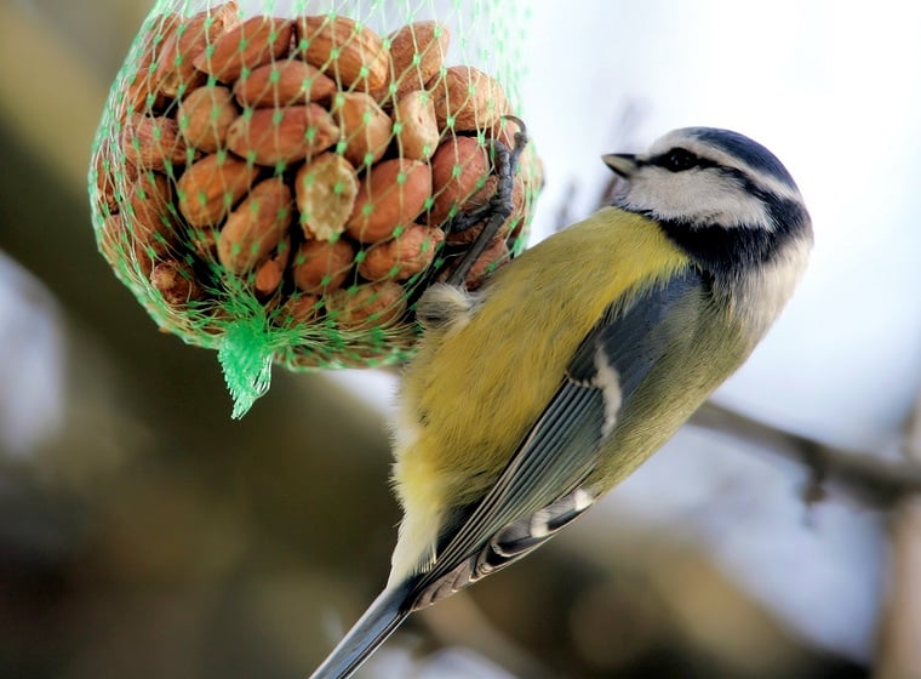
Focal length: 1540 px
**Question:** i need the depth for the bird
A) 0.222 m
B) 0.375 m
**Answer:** A

